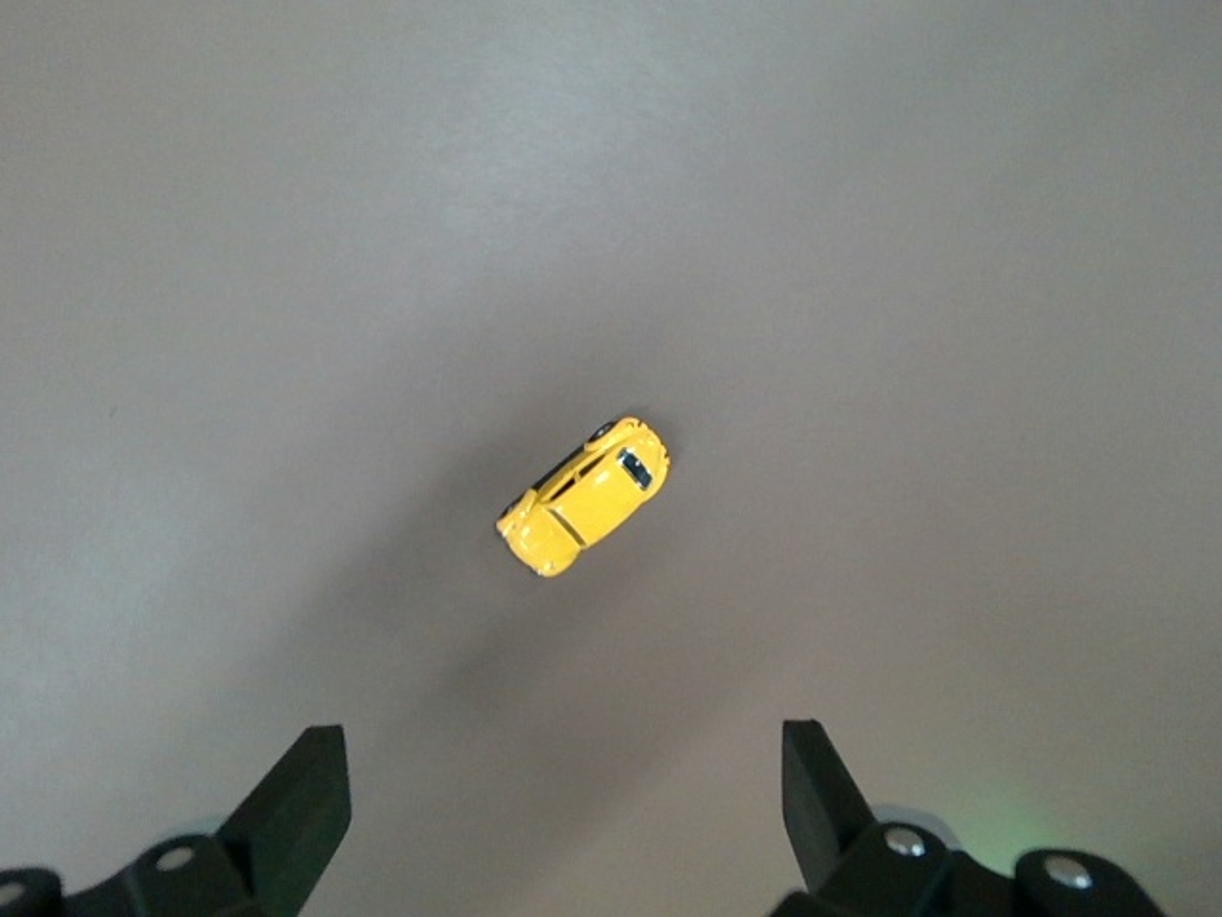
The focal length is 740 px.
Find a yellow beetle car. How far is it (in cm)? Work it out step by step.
Location: (613, 472)
Endpoints: (517, 554), (657, 435)
Apparent span = √((657 - 517)² + (554 - 435)²) = 184 px
Real span ≈ 10.6 cm
Depth = focal length × real span / apparent span = 740 × 10.6 / 184 = 42.6 cm
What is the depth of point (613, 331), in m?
0.424
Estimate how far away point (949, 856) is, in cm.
10.3
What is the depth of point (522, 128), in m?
0.389
